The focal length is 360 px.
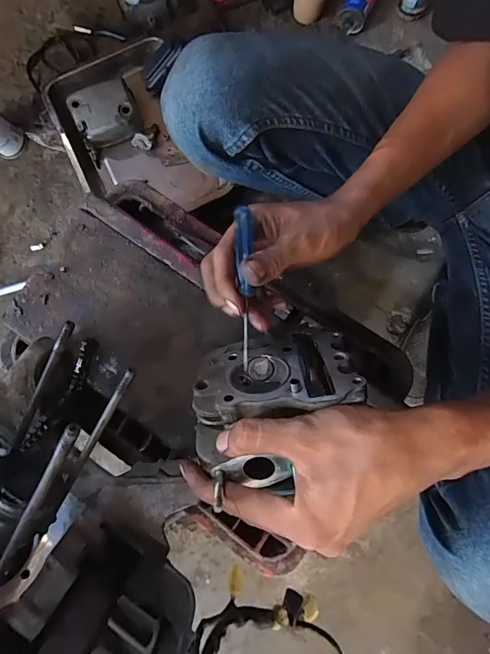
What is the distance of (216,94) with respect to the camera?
0.891 feet

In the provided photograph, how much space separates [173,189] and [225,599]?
2.344 feet

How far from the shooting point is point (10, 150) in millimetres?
627

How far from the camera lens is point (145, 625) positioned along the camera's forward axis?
30.0cm

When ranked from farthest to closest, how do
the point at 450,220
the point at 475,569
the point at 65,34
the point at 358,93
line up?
the point at 65,34 → the point at 450,220 → the point at 358,93 → the point at 475,569

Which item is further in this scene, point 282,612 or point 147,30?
point 147,30

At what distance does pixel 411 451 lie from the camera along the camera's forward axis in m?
0.226

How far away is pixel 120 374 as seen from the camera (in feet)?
1.262

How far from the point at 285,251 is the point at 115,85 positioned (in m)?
0.563

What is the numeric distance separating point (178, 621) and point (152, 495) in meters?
0.089

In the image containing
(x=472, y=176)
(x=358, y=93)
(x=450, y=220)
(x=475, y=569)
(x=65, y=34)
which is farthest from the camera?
(x=65, y=34)

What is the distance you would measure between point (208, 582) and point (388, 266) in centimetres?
63.7

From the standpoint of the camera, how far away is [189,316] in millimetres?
382

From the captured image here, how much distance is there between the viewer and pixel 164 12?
2.063 ft

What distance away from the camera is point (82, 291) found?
379 millimetres

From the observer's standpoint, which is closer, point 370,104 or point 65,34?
point 370,104

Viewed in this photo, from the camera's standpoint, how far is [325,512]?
0.227 meters

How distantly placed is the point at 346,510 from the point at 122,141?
68.9cm

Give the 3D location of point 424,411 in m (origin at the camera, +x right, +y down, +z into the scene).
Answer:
(0.111, 0.050, 0.236)

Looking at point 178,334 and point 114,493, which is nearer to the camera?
point 114,493

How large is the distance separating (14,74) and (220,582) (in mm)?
1044

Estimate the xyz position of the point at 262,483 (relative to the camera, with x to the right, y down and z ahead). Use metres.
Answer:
(0.011, 0.107, 0.268)

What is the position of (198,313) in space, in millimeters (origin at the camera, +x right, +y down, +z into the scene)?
(-51, -18, 381)
